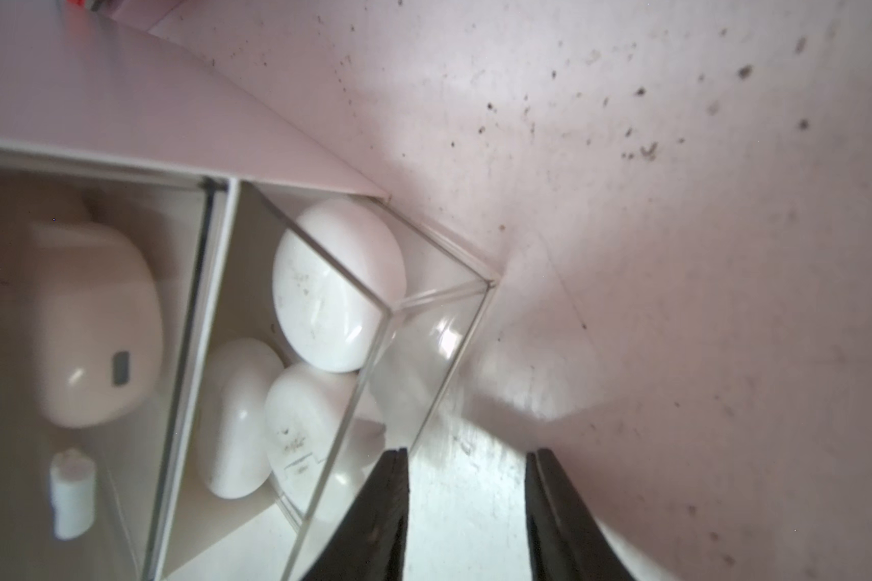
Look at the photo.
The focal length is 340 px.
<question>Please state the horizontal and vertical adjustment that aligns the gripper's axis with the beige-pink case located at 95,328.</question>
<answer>8.6 centimeters left, then 4.3 centimeters up.</answer>
